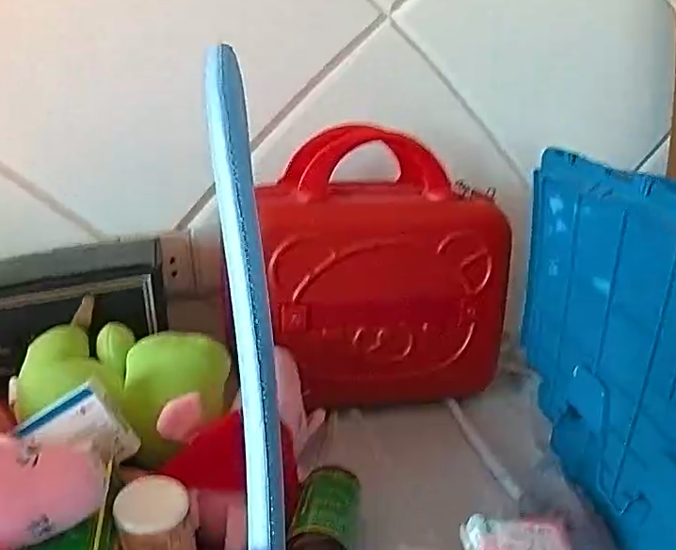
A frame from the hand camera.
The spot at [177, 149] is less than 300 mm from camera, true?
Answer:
no
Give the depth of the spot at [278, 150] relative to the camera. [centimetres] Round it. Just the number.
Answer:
67
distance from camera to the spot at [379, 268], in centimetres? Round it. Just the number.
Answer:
56
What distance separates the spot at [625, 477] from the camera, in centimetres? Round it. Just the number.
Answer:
37
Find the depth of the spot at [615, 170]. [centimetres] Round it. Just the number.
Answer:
41
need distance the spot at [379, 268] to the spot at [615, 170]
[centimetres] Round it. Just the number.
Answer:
24
